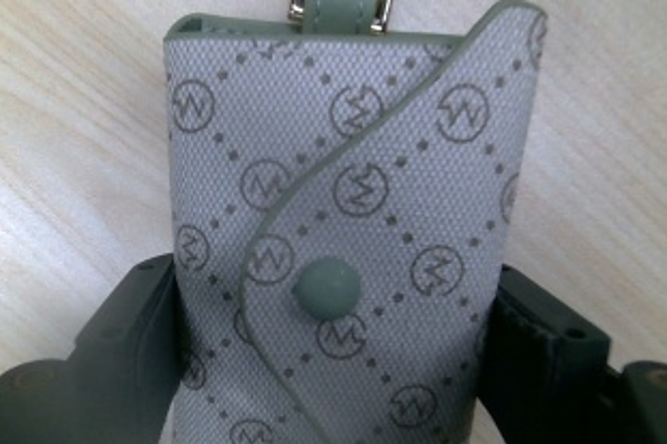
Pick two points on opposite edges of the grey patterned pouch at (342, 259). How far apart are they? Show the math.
Physical size ≈ 5.3 cm
Endpoints: (177, 262), (501, 257)
Apparent size = √((501 − 177)² + (262 − 257)²) = 324 px
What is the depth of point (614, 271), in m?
0.102
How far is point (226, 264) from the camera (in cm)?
7.7
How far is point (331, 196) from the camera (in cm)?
7.0
